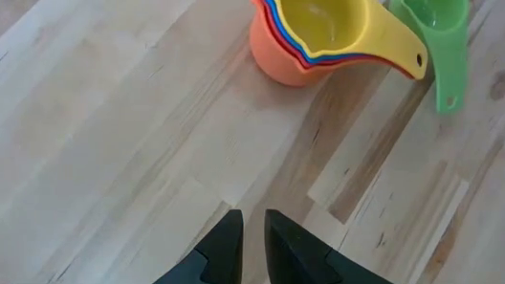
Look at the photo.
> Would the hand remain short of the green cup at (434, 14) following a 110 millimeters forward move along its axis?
Yes.
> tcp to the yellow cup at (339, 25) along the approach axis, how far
17.4 centimeters.
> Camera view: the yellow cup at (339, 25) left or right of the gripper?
Right.
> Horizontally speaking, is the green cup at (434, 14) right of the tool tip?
Yes.
